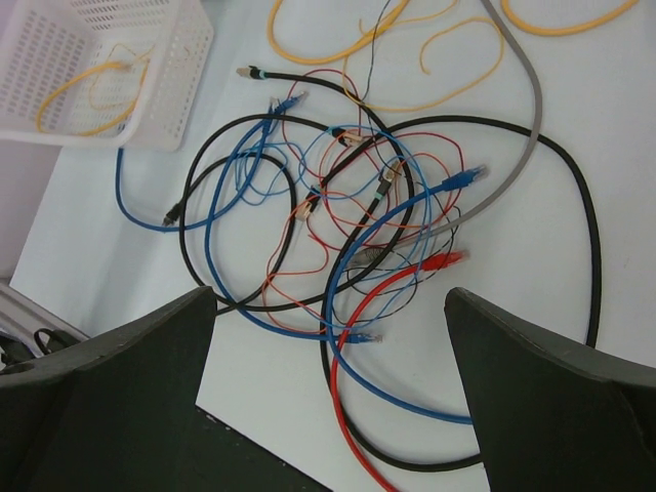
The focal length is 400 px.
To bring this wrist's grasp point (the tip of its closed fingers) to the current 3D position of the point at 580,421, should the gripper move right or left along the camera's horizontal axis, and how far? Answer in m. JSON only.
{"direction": "right", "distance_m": 0.044}

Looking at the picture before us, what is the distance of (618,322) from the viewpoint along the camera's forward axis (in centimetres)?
32.1

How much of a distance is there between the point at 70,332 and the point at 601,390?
0.67 metres

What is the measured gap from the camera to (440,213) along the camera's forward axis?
0.39m

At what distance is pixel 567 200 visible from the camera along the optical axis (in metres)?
0.35

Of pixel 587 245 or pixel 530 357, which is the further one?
pixel 587 245

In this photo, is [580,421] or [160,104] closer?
[580,421]

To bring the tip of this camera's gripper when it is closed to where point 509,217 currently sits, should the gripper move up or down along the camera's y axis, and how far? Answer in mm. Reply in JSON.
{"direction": "up", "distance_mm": 45}

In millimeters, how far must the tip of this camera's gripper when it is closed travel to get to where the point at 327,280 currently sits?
279

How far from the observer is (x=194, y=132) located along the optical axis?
55.1 cm

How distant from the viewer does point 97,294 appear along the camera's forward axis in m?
0.57

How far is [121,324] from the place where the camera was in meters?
0.54

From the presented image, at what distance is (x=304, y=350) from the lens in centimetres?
42.6

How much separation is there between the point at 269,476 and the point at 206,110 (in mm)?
462

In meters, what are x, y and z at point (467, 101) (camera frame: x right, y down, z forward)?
(0.138, -0.149, 0.405)

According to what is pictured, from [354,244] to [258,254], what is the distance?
134mm

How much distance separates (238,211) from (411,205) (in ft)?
0.71

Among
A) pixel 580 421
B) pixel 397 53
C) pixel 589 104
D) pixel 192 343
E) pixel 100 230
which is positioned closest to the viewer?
pixel 580 421

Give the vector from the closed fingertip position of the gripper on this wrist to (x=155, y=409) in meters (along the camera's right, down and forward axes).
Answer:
(-0.043, 0.023, -0.050)

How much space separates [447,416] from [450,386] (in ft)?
0.08

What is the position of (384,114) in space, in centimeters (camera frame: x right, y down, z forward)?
(5.8, -14.8, 44.0)

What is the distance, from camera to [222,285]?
477 millimetres

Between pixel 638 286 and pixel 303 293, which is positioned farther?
pixel 303 293

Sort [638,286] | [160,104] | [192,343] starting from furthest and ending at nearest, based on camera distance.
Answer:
[160,104] > [638,286] > [192,343]

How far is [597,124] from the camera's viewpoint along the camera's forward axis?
35.4cm

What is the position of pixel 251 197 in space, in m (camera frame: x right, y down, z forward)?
(-0.099, -0.063, 0.491)

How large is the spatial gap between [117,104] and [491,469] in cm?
69.5
